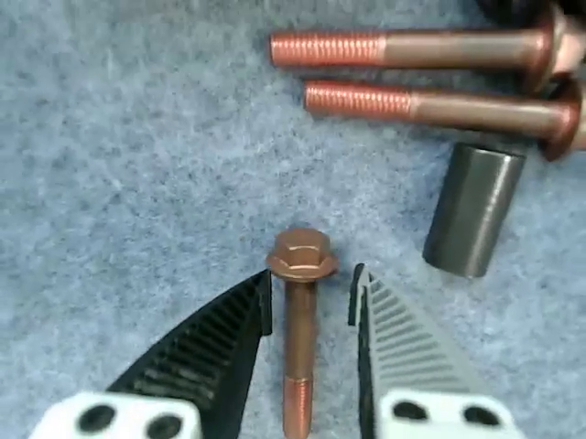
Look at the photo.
Prompt: Which is farther out, the point at (x=576, y=21) or the point at (x=251, y=418)?
A) the point at (x=251, y=418)
B) the point at (x=576, y=21)
Response: A

Prompt: If you stretched a string from the point at (x=168, y=149) straight to the point at (x=114, y=298), how long would it be?
A) 1.6 centimetres
B) 5.2 centimetres
C) 0.9 centimetres
D) 2.9 centimetres
Response: B

Prompt: So how far is the point at (x=555, y=104) from the point at (x=576, y=21)?
Response: 1.9 centimetres

Prompt: How far from the camera would you say the point at (x=572, y=352) is?
A) 13.2 centimetres
B) 6.7 centimetres
Response: A

Prompt: In this picture, how far from the camera is the point at (x=168, y=149)?
A) 11.7 centimetres
B) 23.1 centimetres
Response: A

Prompt: How far off is the point at (x=572, y=352) from the point at (x=51, y=142)?
A) 17.1 centimetres
B) 10.9 centimetres
C) 26.9 centimetres
D) 42.2 centimetres
Response: A

Prompt: Give the depth of the point at (x=555, y=104) relative to the camera.
A) 5.9 centimetres
B) 10.0 centimetres
Response: B

